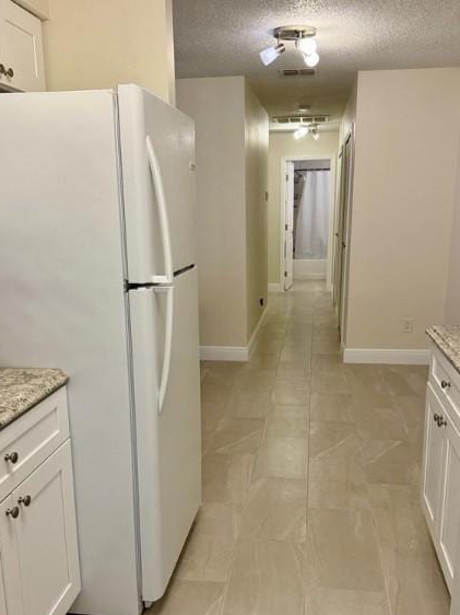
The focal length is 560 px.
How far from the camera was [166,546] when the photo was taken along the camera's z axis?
79.3 inches

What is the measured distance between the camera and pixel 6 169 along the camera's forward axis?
173 cm

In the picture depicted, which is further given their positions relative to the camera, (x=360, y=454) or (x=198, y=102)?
(x=198, y=102)

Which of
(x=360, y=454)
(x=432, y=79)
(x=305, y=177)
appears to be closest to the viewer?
(x=360, y=454)

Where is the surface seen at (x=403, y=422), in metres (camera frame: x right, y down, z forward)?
(1.17, 0.78, 3.74)

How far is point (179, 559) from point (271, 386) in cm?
233

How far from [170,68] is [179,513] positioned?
5.95 feet

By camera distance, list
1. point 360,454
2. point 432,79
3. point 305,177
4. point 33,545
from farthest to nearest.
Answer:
point 305,177, point 432,79, point 360,454, point 33,545

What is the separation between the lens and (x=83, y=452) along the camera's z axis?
6.15 ft

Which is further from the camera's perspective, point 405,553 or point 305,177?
point 305,177

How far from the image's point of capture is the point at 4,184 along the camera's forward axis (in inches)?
68.3

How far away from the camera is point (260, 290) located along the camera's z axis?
6520 millimetres

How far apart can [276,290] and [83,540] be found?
24.5 ft

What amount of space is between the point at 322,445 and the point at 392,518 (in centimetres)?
83

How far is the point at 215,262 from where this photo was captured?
204 inches

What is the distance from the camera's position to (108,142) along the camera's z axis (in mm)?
1689

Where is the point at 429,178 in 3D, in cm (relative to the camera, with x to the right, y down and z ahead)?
(167, -107, 481)

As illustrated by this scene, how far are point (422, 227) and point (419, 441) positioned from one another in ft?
7.03

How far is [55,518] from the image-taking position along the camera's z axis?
1738 millimetres

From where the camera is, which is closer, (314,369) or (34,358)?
(34,358)

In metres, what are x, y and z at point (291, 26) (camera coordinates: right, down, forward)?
(0.36, -1.65, 3.48)

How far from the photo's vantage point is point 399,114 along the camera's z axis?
15.6 ft

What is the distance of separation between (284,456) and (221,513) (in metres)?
0.71
